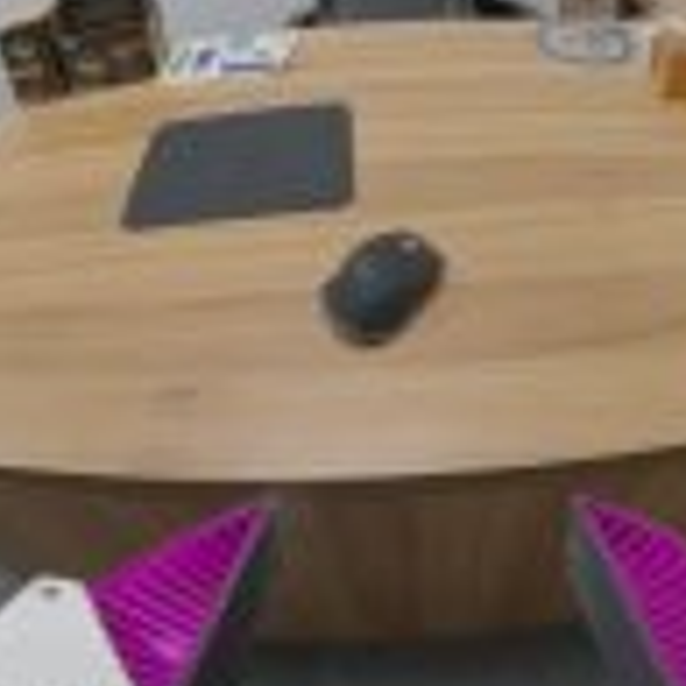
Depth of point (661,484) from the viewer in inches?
Close to 18.8in.

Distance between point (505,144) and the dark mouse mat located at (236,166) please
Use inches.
roughly 12.1in

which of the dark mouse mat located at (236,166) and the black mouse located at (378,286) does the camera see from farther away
The dark mouse mat is deeper.

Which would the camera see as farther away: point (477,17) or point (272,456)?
I'd go with point (477,17).

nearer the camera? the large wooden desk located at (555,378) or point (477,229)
The large wooden desk located at (555,378) is in front.

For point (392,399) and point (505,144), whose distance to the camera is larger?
Point (505,144) lies farther out.

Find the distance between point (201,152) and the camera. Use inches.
The depth is 27.6in.

